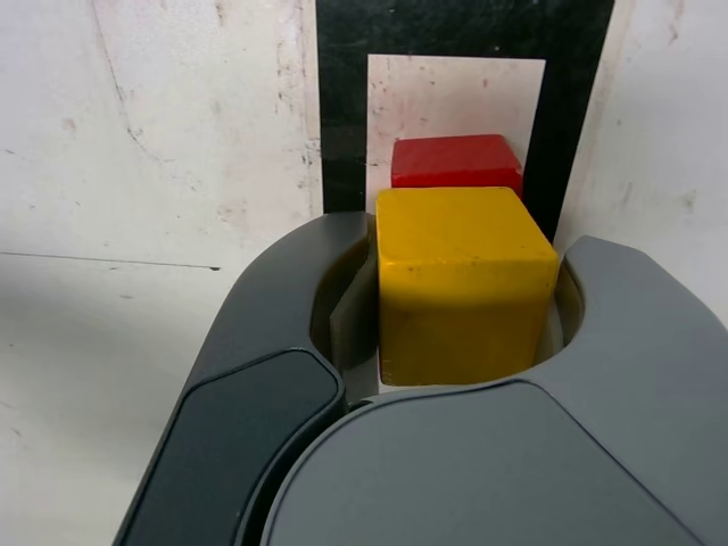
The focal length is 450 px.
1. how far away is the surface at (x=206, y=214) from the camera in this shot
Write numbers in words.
eight inches
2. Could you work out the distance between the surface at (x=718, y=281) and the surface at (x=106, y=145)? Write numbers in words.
ten inches
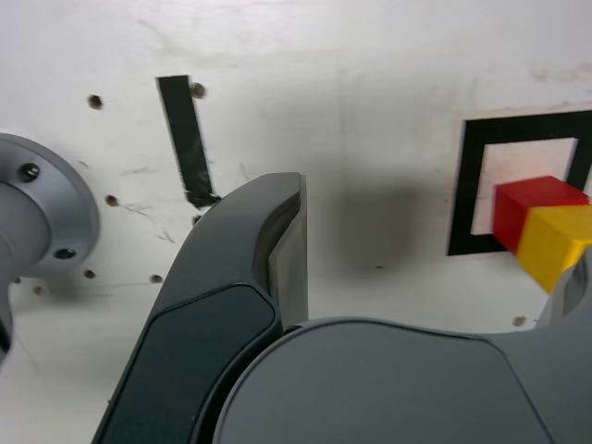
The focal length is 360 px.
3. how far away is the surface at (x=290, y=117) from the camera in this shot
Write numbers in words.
nine inches
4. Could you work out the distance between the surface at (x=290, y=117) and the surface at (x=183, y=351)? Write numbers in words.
seven inches
